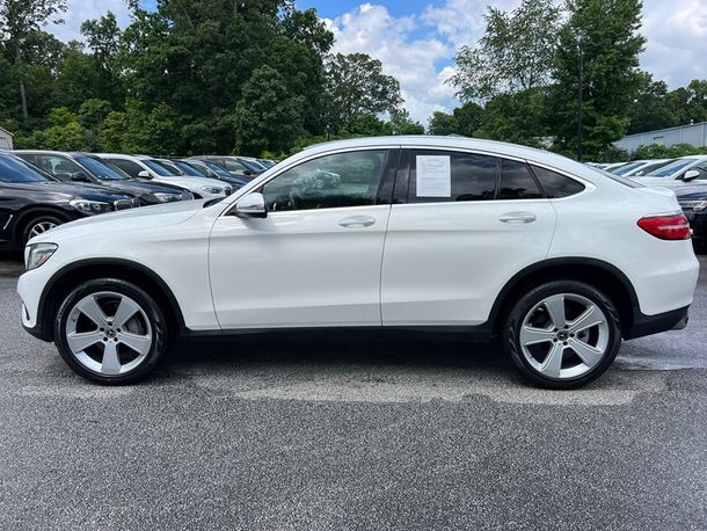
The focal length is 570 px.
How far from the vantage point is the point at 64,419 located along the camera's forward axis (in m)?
3.55

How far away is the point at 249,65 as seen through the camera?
42875mm

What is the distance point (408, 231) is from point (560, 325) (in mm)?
1204

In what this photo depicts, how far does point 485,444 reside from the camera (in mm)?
3230

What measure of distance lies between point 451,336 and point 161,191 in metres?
8.64

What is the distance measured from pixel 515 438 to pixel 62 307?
311 centimetres

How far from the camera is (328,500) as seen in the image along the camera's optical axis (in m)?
2.72

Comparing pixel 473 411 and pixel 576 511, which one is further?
pixel 473 411

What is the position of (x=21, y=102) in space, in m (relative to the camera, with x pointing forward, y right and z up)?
(61.00, -35.82, 17.56)

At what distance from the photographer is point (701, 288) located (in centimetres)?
718

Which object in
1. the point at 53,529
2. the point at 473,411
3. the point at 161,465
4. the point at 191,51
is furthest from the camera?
the point at 191,51

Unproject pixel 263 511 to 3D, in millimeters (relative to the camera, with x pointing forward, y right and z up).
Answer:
(2622, -415, -1136)

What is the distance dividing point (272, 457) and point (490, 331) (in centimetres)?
172

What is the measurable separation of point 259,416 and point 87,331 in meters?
1.47

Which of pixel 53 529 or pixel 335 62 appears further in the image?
pixel 335 62

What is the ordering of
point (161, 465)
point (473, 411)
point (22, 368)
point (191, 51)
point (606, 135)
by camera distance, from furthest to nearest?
point (191, 51)
point (606, 135)
point (22, 368)
point (473, 411)
point (161, 465)

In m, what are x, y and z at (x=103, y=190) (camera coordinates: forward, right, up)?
(9.17, -4.05, 1.21)

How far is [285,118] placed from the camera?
4025cm

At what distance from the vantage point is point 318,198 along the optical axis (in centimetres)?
391

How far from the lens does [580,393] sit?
3.93 m

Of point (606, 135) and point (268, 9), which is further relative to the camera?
point (268, 9)

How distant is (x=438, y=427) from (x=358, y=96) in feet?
227

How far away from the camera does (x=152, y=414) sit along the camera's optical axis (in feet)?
11.9
